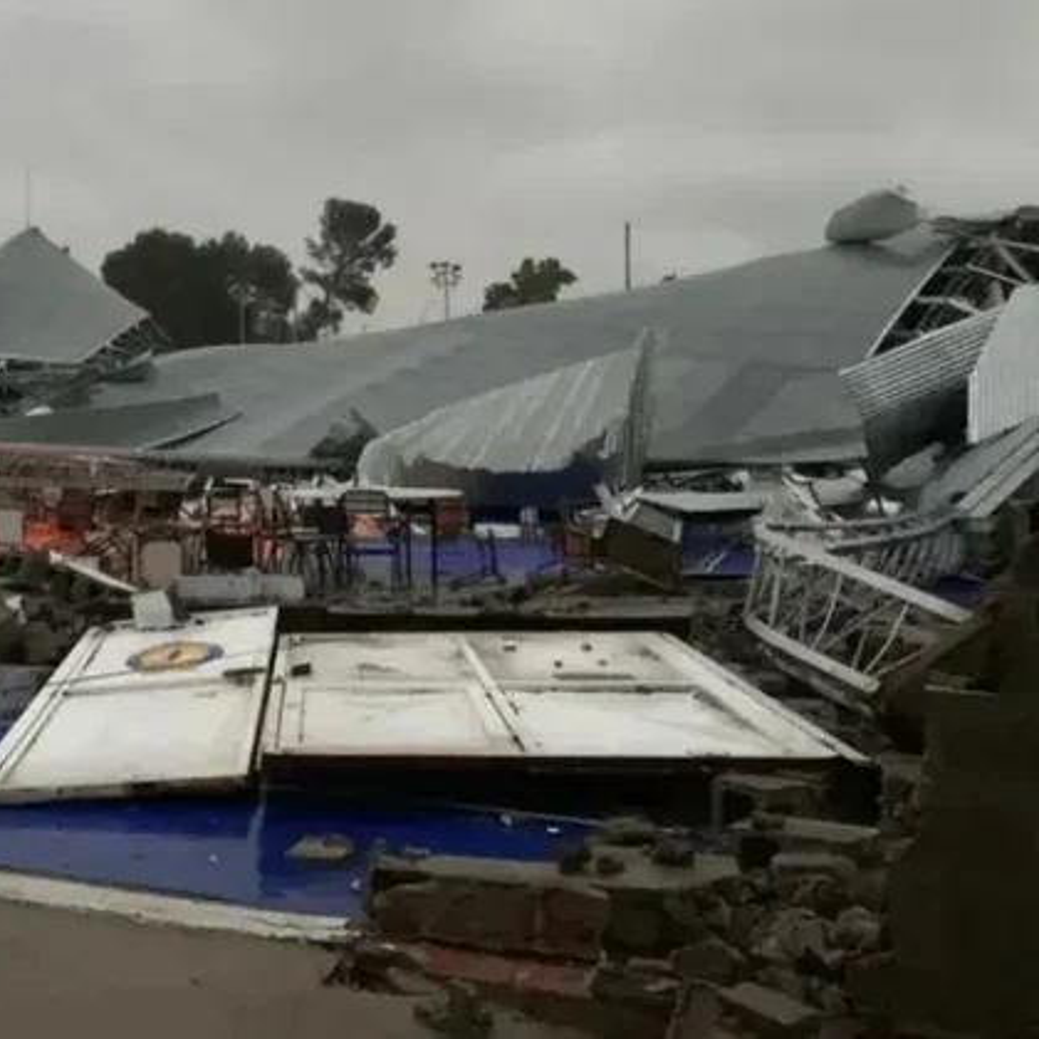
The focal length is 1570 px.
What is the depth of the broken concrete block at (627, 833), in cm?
550.0
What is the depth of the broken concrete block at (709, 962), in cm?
402.7
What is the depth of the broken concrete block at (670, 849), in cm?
479.3
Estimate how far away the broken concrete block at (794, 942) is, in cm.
411.3
